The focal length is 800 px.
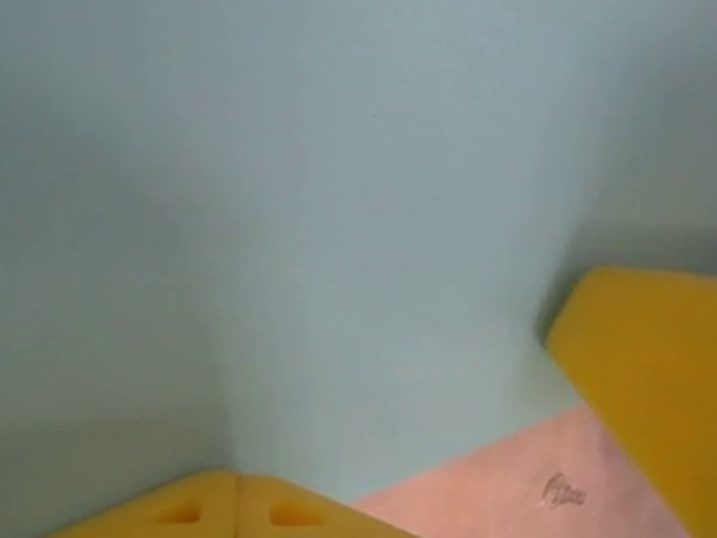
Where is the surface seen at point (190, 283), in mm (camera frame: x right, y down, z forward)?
(-18, 1, 83)

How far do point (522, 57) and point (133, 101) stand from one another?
59mm

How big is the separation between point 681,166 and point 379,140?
0.07 m

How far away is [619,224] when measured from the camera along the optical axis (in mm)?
138

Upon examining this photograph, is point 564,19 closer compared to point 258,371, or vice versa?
point 258,371

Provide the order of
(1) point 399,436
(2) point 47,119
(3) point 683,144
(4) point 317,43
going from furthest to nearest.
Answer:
(3) point 683,144 → (1) point 399,436 → (4) point 317,43 → (2) point 47,119

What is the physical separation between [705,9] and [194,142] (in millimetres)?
101

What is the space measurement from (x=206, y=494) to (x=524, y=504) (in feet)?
0.24

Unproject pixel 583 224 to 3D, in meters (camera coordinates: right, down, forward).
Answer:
(0.035, -0.007, 0.131)

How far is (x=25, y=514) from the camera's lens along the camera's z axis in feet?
0.25

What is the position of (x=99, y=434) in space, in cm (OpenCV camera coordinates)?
(-2.7, 1.7, 7.9)

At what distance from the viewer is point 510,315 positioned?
12.4 cm

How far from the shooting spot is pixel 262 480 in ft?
0.29

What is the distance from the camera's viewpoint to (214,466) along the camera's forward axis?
0.09m

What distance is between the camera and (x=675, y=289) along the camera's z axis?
105 mm

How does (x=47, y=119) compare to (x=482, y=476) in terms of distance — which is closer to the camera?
(x=47, y=119)

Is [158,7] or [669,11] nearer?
[158,7]

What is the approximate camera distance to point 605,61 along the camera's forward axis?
12.5 cm

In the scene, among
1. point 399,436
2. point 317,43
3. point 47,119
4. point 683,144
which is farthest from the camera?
point 683,144

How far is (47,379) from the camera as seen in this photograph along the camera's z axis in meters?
0.07

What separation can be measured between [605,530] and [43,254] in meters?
0.13

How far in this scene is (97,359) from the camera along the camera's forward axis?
0.08 meters
